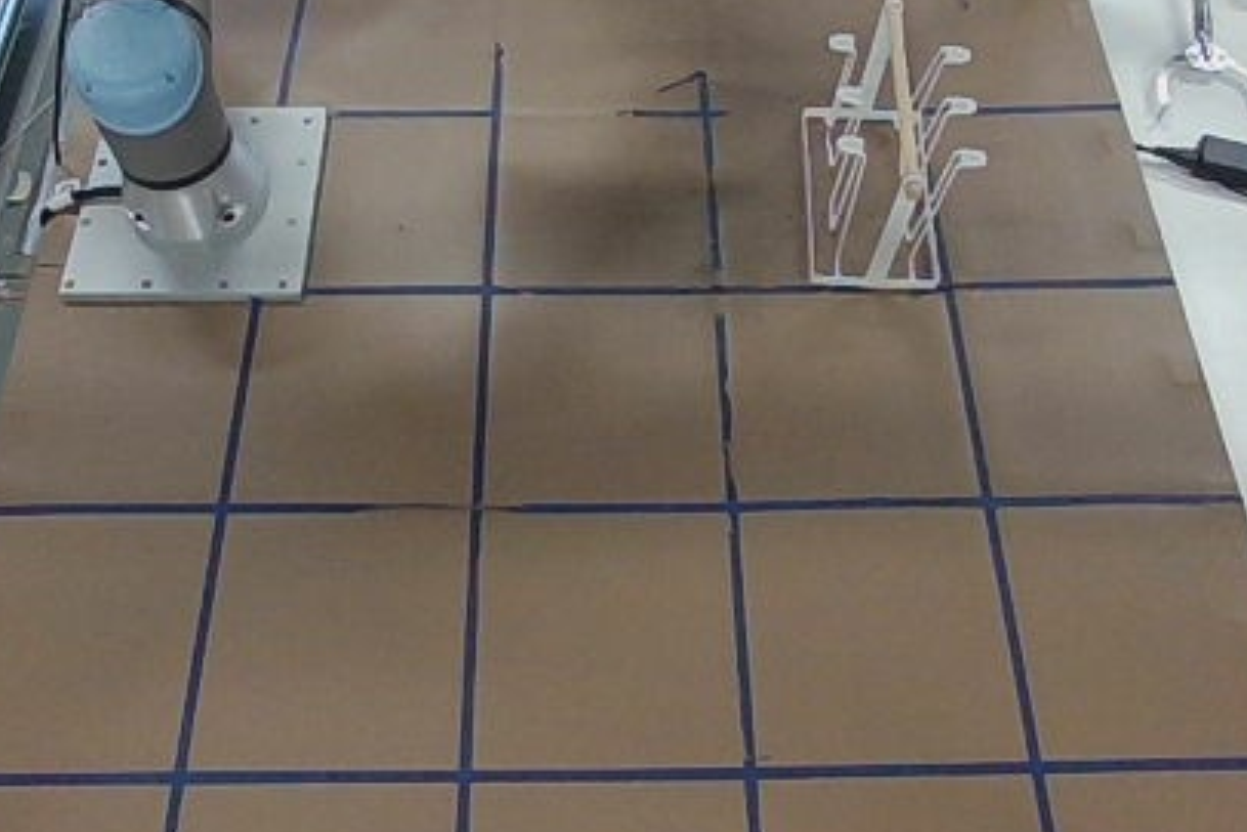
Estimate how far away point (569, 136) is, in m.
1.28
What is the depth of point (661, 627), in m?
1.00
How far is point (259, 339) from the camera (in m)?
1.15
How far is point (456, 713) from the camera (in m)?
0.97
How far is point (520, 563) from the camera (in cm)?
103.6
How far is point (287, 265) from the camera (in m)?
1.18
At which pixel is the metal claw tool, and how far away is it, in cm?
(1202, 56), 140.8 cm
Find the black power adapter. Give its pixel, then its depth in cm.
(1227, 158), 133.0 cm
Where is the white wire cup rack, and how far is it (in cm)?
(873, 188), 122.9 cm
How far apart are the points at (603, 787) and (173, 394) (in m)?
0.56
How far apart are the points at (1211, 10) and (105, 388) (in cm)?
139.9
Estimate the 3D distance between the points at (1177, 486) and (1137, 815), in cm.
30.5
